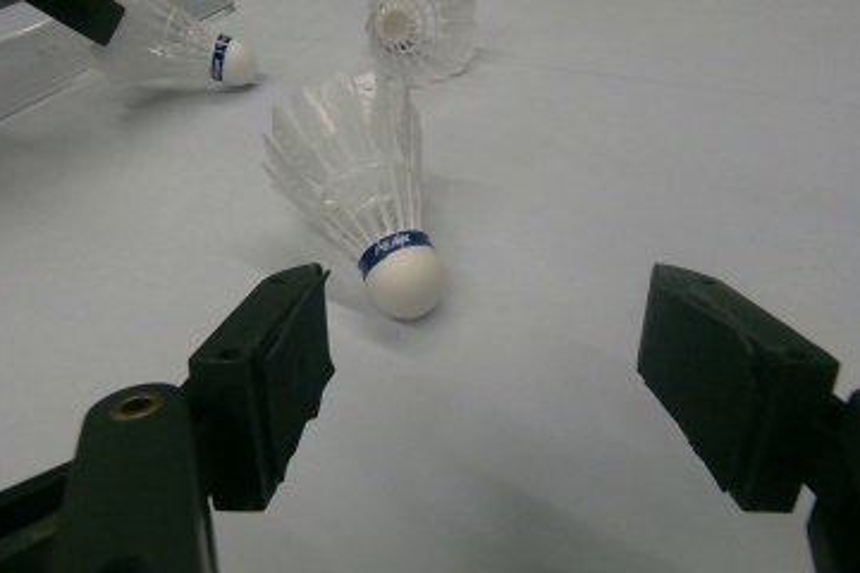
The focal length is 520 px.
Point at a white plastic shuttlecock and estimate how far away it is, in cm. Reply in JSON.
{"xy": [345, 165], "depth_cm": 17.1}
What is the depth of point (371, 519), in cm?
13.1
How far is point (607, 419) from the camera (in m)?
0.14
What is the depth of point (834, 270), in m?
0.17
